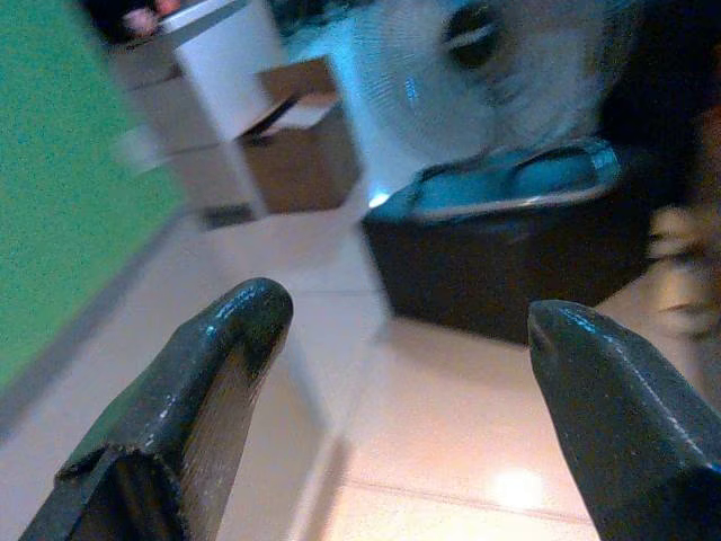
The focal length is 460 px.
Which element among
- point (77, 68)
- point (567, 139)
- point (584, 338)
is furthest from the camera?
point (567, 139)

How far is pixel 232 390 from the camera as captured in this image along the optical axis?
77 mm

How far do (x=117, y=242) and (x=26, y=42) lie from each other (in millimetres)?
188

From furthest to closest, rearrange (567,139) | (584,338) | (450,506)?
(567,139) > (450,506) > (584,338)

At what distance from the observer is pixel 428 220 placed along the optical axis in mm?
886

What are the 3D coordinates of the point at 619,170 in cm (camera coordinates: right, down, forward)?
(46.1, -18.4, 83.2)

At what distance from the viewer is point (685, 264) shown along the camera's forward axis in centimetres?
92.5

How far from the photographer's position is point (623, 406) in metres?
0.07

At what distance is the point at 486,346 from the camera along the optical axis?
994 mm

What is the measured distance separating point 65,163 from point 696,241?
3.512ft

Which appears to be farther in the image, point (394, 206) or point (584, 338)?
point (394, 206)

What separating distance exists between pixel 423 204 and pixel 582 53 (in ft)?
1.22

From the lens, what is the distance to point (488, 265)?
2.854ft

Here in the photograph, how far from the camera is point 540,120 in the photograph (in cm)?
83.8

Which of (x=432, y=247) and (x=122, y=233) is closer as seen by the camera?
(x=122, y=233)

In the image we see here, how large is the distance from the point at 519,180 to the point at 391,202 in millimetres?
260

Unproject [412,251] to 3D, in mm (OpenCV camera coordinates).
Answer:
(94, -40, 930)

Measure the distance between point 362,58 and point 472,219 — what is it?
363 millimetres

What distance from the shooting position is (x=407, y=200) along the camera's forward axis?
0.95 metres

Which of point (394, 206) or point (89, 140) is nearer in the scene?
point (89, 140)

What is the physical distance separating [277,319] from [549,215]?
806 millimetres

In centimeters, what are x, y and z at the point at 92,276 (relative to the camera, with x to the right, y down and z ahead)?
(-26.6, 0.5, 44.2)

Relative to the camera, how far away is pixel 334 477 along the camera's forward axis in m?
0.86
